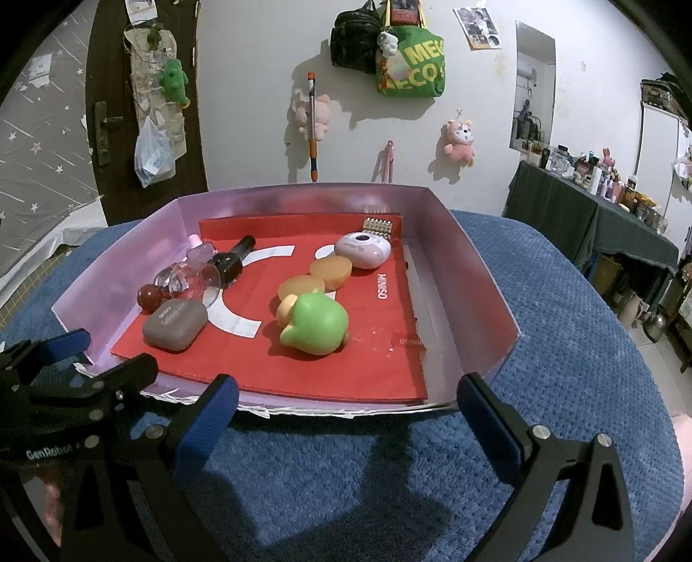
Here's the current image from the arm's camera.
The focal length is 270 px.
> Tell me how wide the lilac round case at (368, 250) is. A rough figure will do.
0.05 m
